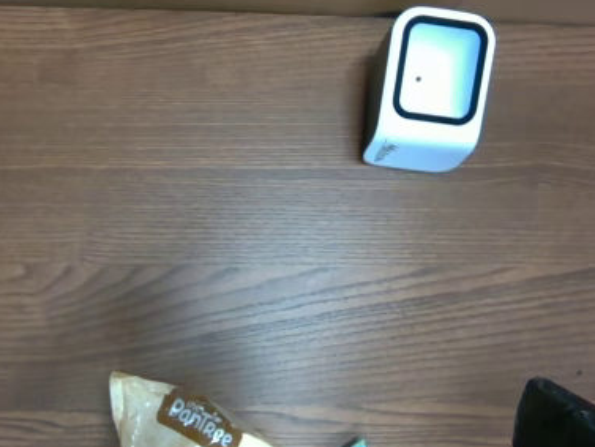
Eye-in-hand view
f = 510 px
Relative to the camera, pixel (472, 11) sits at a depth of 0.54 m.
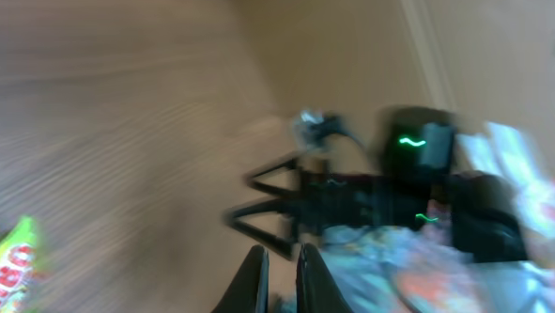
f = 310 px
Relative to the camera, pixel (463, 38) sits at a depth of 0.75 m.
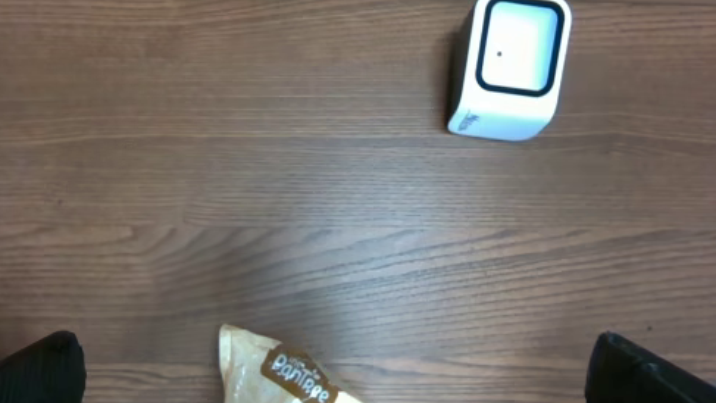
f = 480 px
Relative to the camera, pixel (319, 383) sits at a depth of 0.39 m.
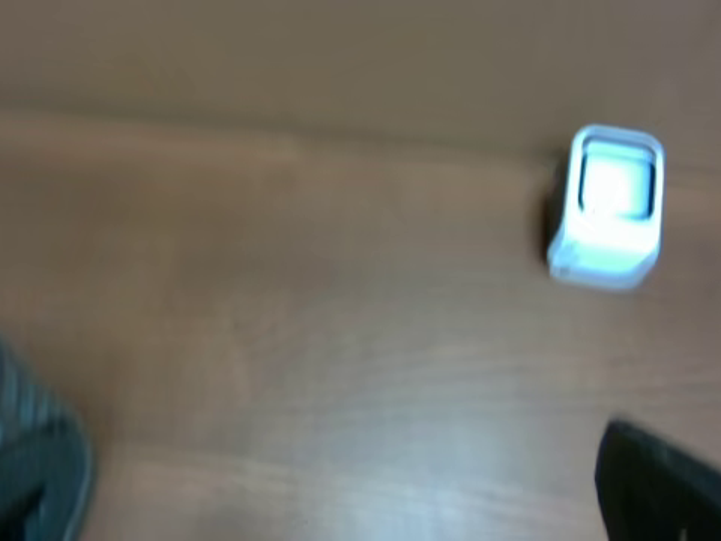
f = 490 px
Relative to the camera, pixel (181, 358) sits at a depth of 0.44 m.
